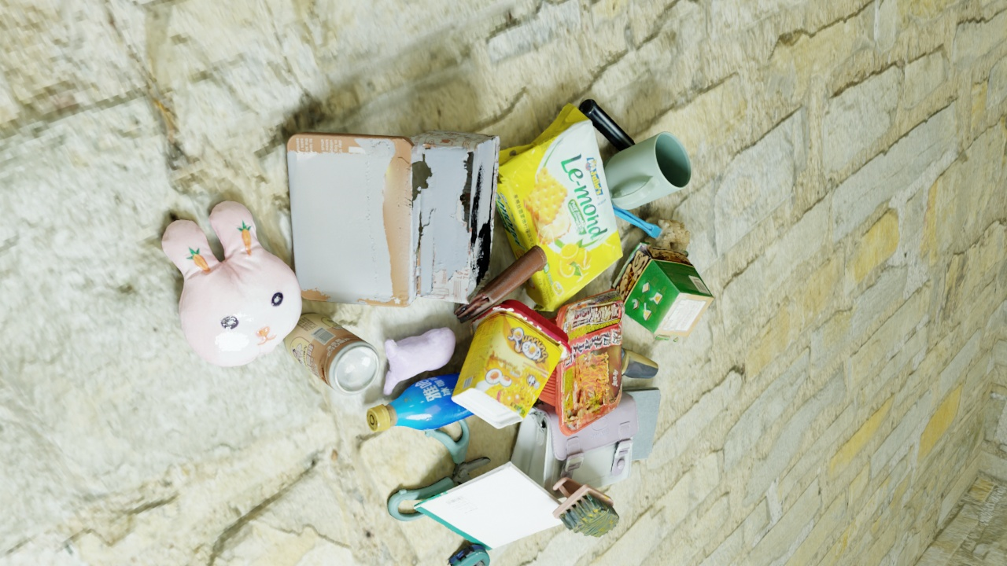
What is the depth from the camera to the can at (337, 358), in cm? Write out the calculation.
Edge pixels: (294, 327), (373, 380)
True size across the line of sight ≈ 10.0 cm
Size in the image = √((373 - 294)² + (380 - 327)²) = 95 px
Focal length ≈ 720 px
Distance = focal length · true size / size in the image = 720 · 10.0 / 95 = 75.8 cm
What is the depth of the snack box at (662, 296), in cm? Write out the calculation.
Edge pixels: (625, 261), (700, 317)
True size across the line of sight ≈ 14.2 cm
Size in the image = √((700 - 625)² + (317 - 261)²) = 94 px
Distance = focal length · true size / size in the image = 720 · 14.2 / 94 = 108.8 cm
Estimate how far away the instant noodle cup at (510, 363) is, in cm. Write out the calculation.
Edge pixels: (540, 314), (472, 413)
True size across the line of sight ≈ 14.8 cm
Size in the image = √((540 - 472)² + (413 - 314)²) = 120 px
Distance = focal length · true size / size in the image = 720 · 14.8 / 120 = 88.8 cm
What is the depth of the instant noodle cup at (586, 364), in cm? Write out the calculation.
Edge pixels: (582, 299), (578, 431)
True size across the line of sight ≈ 19.0 cm
Size in the image = √((582 - 578)² + (431 - 299)²) = 132 px
Distance = focal length · true size / size in the image = 720 · 19.0 / 132 = 103.6 cm
